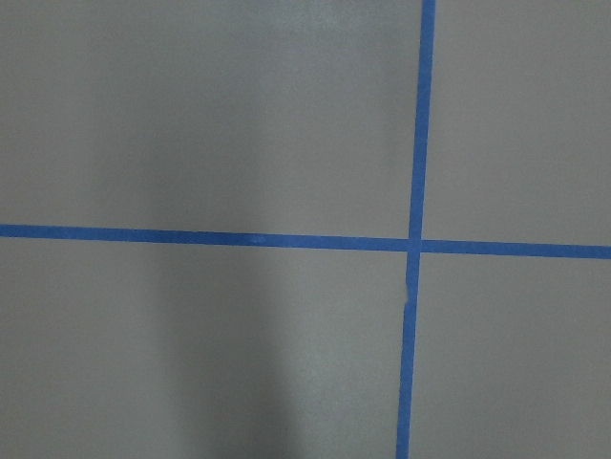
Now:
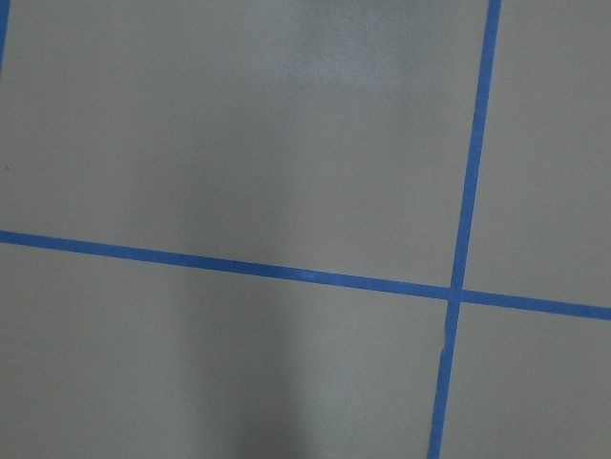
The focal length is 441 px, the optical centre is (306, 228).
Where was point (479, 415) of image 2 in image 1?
[448, 366]
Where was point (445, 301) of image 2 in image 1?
[405, 253]
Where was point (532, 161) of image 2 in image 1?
[484, 96]
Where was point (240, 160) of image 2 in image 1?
[174, 123]
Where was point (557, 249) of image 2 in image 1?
[516, 188]
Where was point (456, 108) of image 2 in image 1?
[400, 46]
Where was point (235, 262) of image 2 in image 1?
[181, 232]
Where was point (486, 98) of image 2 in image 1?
[431, 32]
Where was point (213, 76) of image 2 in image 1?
[135, 33]
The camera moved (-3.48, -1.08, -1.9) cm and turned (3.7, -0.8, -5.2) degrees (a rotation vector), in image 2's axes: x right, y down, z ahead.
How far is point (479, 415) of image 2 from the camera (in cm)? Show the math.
Same point in image 1: (448, 366)
Lens distortion: small
With the camera's turn undone = (448, 366) rotated by (-3.7, 0.8, 5.2) degrees = (443, 412)
Parallax in x = 443 - 479 = -36 px
Pixels from centre = 443 - 306 = 137 px
Depth = (focal length * move right - pixels from centre * move ahead) / parallax = (441 * (-3.48) - 137 * (-1.9)) / (-36) = (-1534.68 - (-260.3)) / (-36) = -1274.38 / (-36) = 35.4 cm
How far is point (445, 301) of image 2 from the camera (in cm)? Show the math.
Same point in image 1: (405, 253)
Lens distortion: small
With the camera's turn undone = (405, 253) rotated by (-3.7, 0.8, 5.2) degrees = (408, 291)
Parallax in x = 408 - 445 = -37 px
Pixels from centre = 408 - 306 = 102 px
Depth = (focal length * move right - pixels from centre * move ahead) / parallax = (441 * (-3.48) - 102 * (-1.9)) / (-37) = (-1534.68 - (-193.8)) / (-37) = -1340.88 / (-37) = 36.2 cm
